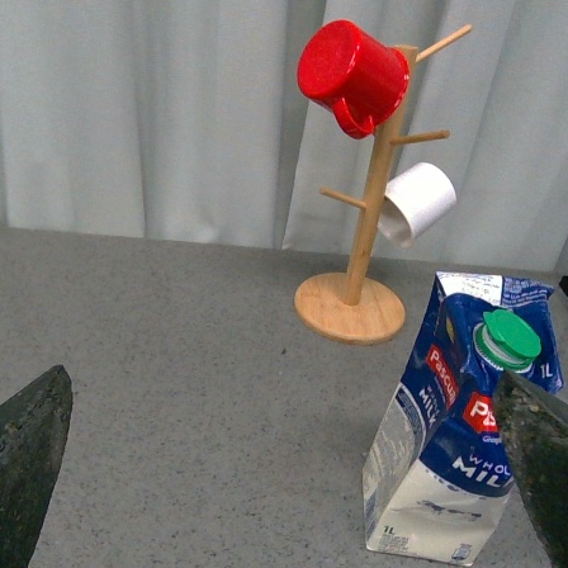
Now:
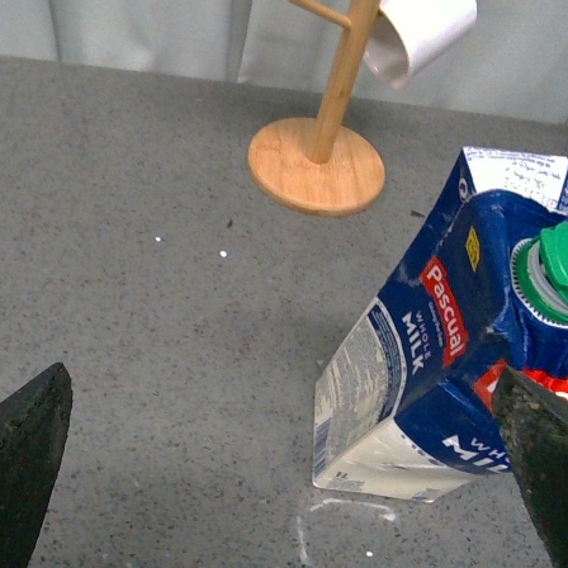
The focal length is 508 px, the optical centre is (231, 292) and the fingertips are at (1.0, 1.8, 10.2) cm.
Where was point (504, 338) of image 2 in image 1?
[472, 376]
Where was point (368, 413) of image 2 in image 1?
[403, 469]
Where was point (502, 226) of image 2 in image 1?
[463, 312]
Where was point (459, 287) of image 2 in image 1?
[447, 356]
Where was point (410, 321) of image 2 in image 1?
[424, 394]
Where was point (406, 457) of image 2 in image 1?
[432, 489]
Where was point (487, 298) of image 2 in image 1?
[460, 354]
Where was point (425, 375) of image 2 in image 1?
[436, 423]
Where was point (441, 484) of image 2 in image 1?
[471, 537]
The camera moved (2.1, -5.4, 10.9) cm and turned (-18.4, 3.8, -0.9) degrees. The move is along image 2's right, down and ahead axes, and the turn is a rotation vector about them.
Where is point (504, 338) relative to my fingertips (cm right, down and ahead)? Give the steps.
Same point in image 1: (472, 376)
Lens distortion: small
With the camera's turn undone = (472, 376) rotated by (18.4, -3.8, 0.9) degrees = (431, 215)
Shift in y = 215 − 338 = -123 px
Pixels from centre = 215 − 292 = -77 px
Depth = (focal length × move down − pixels from centre × move ahead) ÷ shift = (508 × (-5.4) − (-77) × 10.9) ÷ (-123) = (-2743.2 − (-839.3)) ÷ (-123) = -1903.9 ÷ (-123) = 15.5 cm
Right of the camera = (x − centre x) × depth ÷ focal length = (504 − 231) × 15.5 ÷ 508 = 8.3 cm
Down from the camera = (y − centre y) × depth ÷ focal length = (338 − 292) × 15.5 ÷ 508 = 1.4 cm
Offset = (right, down, depth) − fingertips = (8.3, 1.4, 15.5) − (1.0, 1.8, 10.2) = (7.3, -0.4, 5.3) cm
Between the fingers? no
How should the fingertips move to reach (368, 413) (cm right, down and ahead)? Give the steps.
Same point in image 1: (403, 469)
Lens distortion: small
With the camera's turn undone = (403, 469) rotated by (18.4, -3.8, 0.9) degrees = (356, 300)
Shift in y = 300 − 413 = -113 px
Pixels from centre = 300 − 292 = 8 px
Depth = (focal length × move down − pixels from centre × move ahead) ÷ shift = (508 × (-5.4) − 8 × 10.9) ÷ (-113) = (-2743.2 − 87.2) ÷ (-113) = -2830.4 ÷ (-113) = 25.0 cm
Right of the camera = (x − centre x) × depth ÷ focal length = (368 − 231) × 25.0 ÷ 508 = 6.7 cm
Down from the camera = (y − centre y) × depth ÷ focal length = (413 − 292) × 25.0 ÷ 508 = 6.0 cm
Offset = (right, down, depth) − fingertips = (6.7, 6.0, 25.0) − (1.0, 1.8, 10.2) = (5.7, 4.2, 14.8) cm
Between the fingers? no
